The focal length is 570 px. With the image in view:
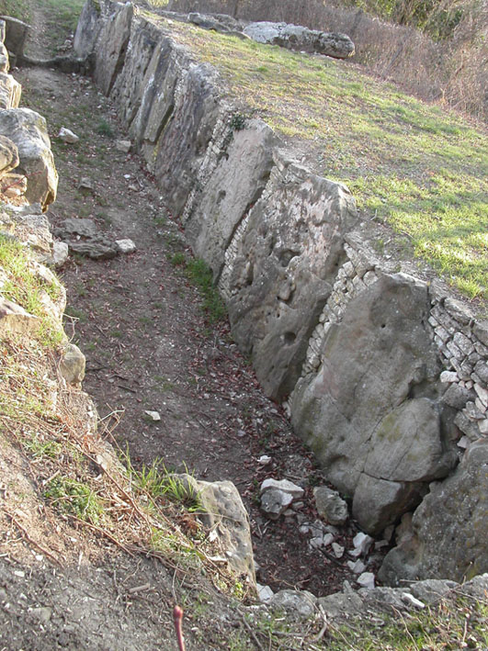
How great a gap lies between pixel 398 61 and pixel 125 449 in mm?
13696

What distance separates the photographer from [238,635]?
282 cm

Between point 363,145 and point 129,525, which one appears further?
point 363,145

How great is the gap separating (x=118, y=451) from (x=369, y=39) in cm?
1496

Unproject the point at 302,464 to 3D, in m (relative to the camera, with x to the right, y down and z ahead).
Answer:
(0.59, 1.40, 5.74)

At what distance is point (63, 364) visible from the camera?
4.21m

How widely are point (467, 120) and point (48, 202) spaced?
902cm

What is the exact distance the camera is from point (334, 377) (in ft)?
18.8

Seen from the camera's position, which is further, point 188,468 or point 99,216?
point 99,216

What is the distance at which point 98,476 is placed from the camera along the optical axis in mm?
3373

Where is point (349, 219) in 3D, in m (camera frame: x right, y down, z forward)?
(1.17, -1.17, 6.28)

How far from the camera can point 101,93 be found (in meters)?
13.6

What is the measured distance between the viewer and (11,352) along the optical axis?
3820 mm

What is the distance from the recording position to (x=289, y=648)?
284 cm

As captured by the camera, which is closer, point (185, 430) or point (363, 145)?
point (185, 430)

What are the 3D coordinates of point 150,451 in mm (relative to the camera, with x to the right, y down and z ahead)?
(-905, 1216, 5496)

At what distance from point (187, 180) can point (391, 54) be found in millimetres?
8957

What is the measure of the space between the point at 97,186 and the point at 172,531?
7793mm

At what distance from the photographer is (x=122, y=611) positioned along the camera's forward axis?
2719 mm

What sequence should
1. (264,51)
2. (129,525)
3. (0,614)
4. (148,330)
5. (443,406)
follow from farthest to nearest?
(264,51) → (148,330) → (443,406) → (129,525) → (0,614)

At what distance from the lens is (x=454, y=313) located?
479 centimetres

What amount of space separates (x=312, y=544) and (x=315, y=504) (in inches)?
16.3

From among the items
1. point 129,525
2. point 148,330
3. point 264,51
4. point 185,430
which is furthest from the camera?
point 264,51
